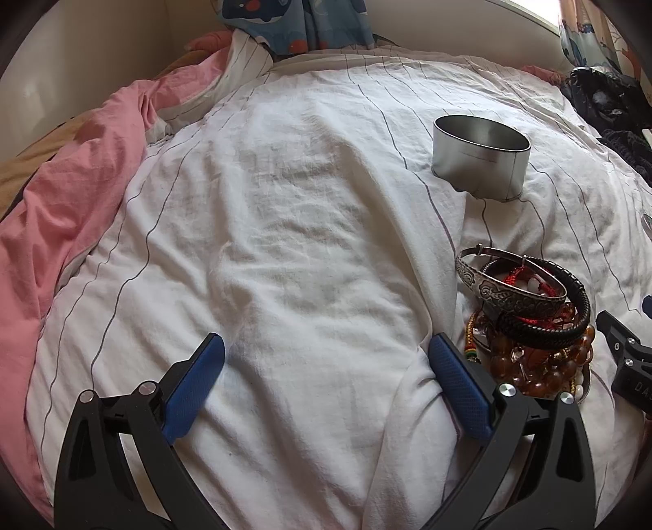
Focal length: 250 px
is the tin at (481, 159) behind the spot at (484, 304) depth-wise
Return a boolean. True
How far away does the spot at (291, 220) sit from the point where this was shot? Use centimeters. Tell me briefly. Relative to the camera, the spot at (291, 220) sits at a depth of 15.8 cm.
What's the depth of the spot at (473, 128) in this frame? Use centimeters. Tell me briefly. The estimated depth of the spot at (473, 128) from the camera is 20.1 cm.
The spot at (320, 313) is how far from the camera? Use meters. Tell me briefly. Relative to the camera, the spot at (320, 313) sits at a depth of 0.117 m.
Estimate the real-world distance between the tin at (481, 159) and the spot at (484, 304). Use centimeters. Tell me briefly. As the crow flies, the tin at (481, 159) to the spot at (484, 304) is 12.0 cm.
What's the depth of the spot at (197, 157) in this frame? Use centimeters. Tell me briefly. The spot at (197, 157) appears at a camera distance of 22.7 cm.
